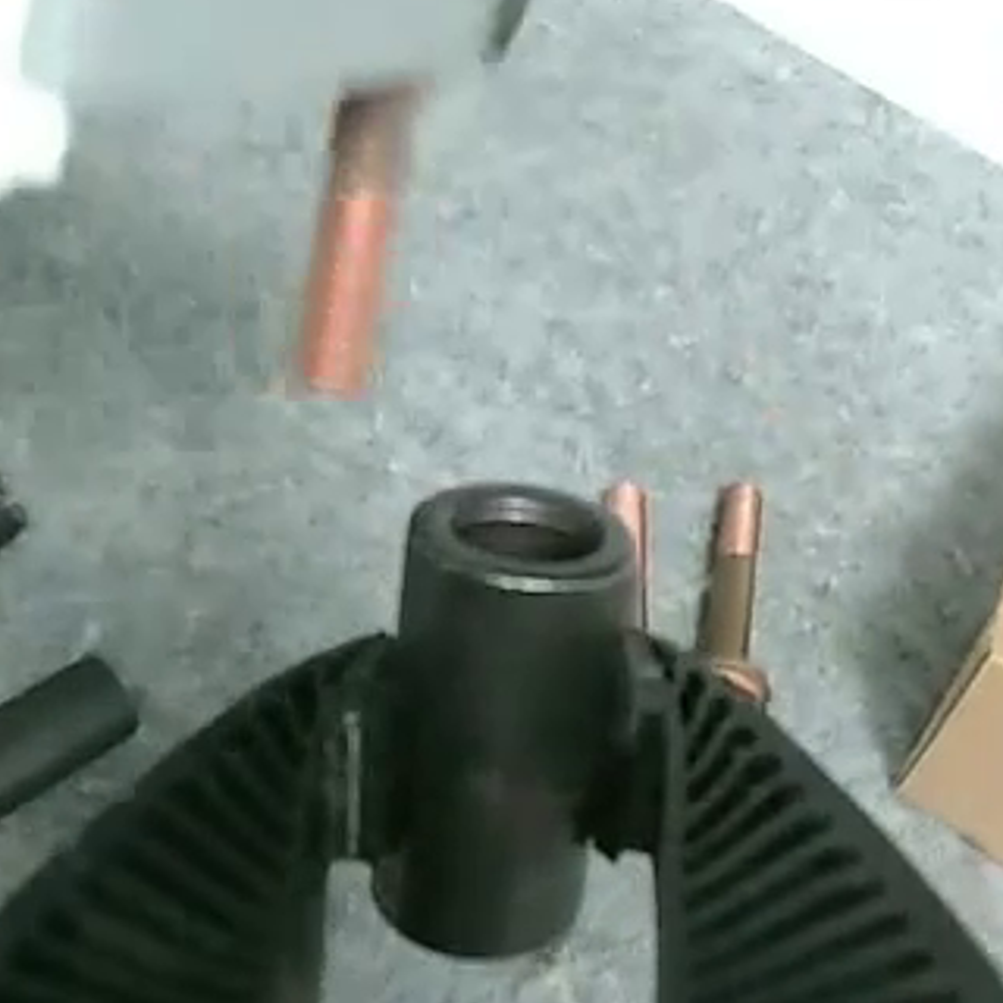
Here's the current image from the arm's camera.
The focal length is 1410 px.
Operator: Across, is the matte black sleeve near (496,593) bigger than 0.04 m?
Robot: No.
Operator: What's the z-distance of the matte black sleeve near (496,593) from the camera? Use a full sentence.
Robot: The matte black sleeve near (496,593) has a depth from the camera of 11.0 cm.
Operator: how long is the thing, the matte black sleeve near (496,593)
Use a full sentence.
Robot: The span of the matte black sleeve near (496,593) along its longest direction is 4.0 cm.
